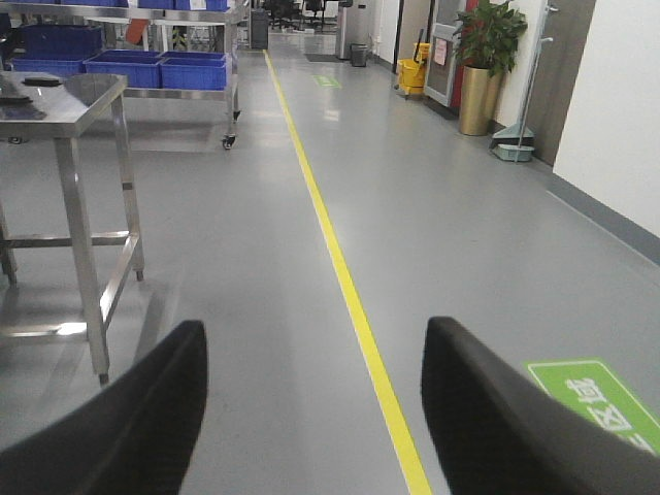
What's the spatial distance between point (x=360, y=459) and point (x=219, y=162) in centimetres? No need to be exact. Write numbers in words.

Two hundred thirty-three centimetres

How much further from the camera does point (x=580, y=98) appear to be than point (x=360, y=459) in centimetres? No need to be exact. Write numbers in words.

One hundred fifty-six centimetres

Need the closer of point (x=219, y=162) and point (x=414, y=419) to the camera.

Point (x=414, y=419)

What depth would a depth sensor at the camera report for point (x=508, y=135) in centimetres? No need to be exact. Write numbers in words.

Three hundred sixty-eight centimetres

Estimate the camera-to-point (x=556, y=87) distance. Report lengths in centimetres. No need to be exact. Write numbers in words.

Three hundred forty-nine centimetres

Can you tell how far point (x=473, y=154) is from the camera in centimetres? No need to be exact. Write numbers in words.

Three hundred seventy-seven centimetres

